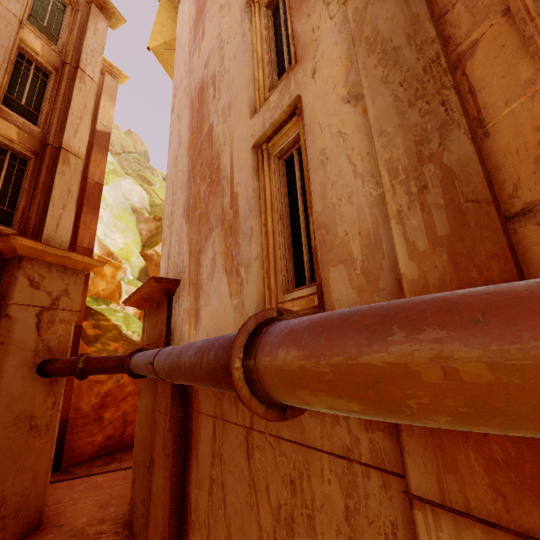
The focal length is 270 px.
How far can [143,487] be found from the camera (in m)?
6.50

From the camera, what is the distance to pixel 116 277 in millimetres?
17641

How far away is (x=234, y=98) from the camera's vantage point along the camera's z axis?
18.7 ft

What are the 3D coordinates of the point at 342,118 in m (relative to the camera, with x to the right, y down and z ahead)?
(0.85, -1.76, 3.13)

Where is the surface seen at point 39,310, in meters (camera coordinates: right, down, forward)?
(-6.76, 1.17, 7.91)

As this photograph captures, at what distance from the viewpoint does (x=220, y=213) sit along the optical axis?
17.9 feet

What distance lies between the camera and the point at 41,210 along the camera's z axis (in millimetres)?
8789

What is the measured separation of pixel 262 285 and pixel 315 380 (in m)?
2.87

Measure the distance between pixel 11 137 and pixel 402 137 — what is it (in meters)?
11.5

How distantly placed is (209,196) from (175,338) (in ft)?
11.4

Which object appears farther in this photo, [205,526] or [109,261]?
[109,261]

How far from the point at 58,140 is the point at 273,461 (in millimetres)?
12142

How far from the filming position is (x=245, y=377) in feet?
5.60

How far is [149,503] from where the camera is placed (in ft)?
19.7

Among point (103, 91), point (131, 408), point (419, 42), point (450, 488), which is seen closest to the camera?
point (450, 488)

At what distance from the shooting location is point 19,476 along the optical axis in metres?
6.93

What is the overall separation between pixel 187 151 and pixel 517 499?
8.81 m

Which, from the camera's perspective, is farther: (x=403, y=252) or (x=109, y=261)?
(x=109, y=261)

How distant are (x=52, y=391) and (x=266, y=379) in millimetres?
9431

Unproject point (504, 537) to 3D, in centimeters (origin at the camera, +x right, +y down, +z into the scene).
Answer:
(122, 139, 140)

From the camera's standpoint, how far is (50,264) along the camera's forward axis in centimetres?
838

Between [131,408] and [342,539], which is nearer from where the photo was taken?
[342,539]

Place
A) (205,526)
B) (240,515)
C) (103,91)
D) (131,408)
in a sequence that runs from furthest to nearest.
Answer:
(103,91)
(131,408)
(205,526)
(240,515)
